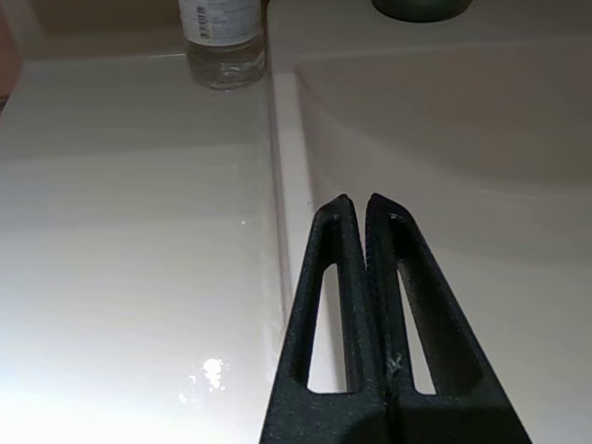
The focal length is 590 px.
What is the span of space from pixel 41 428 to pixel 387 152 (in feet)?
0.982

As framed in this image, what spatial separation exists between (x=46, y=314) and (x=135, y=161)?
138mm

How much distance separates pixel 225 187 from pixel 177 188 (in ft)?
0.108

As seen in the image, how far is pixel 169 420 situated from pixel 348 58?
0.892 ft

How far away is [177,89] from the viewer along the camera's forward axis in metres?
0.488

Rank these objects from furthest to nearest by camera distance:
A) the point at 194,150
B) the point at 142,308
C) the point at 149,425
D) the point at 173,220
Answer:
the point at 194,150, the point at 173,220, the point at 142,308, the point at 149,425

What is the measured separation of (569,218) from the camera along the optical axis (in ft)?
1.481

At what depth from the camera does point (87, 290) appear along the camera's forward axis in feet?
1.114

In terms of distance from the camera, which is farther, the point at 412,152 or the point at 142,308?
the point at 412,152

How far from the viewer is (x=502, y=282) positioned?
1.339 ft

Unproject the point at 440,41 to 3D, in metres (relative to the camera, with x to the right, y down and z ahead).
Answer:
(0.104, -0.130, 0.422)

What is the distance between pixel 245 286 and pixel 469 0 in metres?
0.295

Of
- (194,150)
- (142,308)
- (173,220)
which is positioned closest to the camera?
(142,308)

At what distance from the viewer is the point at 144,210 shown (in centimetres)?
38.7

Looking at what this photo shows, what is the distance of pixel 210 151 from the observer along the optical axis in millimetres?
430

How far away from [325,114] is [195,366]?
211 mm

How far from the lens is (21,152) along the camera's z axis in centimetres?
43.3

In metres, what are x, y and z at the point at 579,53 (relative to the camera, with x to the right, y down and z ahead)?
(0.209, -0.124, 0.425)

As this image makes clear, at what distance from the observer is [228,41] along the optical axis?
0.458 meters

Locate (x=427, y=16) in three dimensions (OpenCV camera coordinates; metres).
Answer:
(0.098, -0.153, 0.437)

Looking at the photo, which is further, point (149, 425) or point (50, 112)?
point (50, 112)

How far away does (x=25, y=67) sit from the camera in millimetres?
517

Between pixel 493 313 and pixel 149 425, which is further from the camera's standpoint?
pixel 493 313
